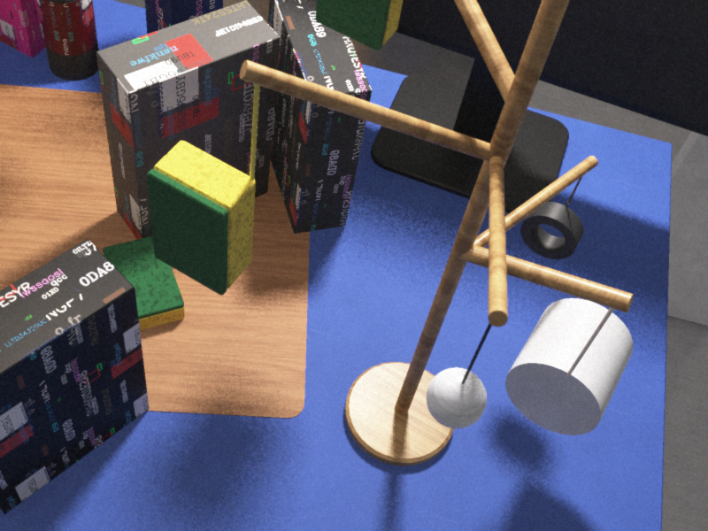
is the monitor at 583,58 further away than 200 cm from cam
no
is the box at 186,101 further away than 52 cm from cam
yes
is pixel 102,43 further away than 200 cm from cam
no
